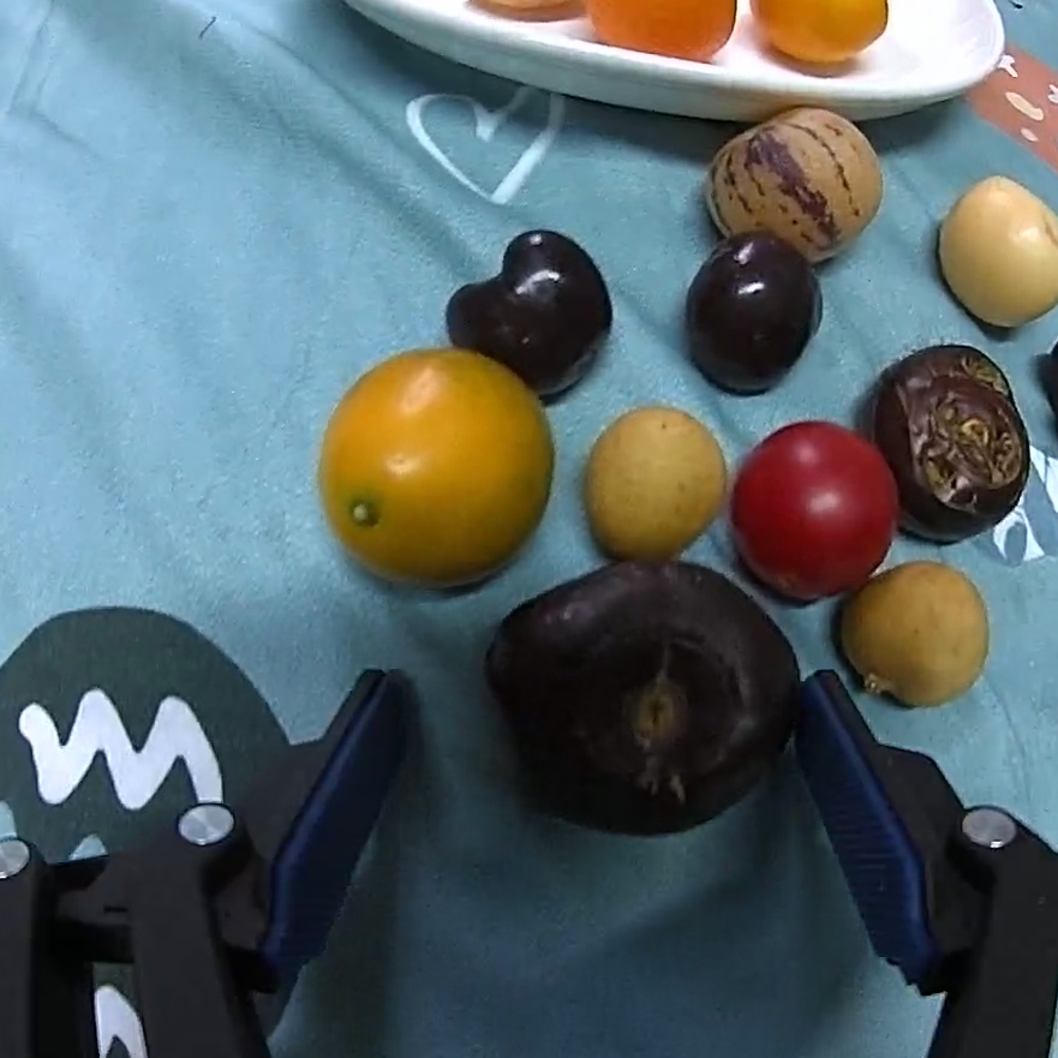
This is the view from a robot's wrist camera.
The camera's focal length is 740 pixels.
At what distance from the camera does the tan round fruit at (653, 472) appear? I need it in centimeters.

12.2 cm

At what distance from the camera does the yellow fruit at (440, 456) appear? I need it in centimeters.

10.1 cm

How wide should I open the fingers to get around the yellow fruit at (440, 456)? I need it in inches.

1.4 in

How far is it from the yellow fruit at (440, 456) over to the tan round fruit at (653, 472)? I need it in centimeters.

3.7 cm

